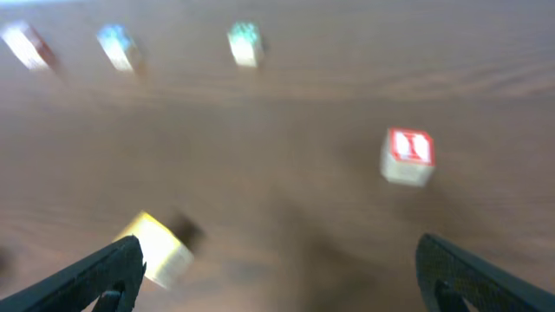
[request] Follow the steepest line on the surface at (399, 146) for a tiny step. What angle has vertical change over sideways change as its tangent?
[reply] 1°
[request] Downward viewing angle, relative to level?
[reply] 52°
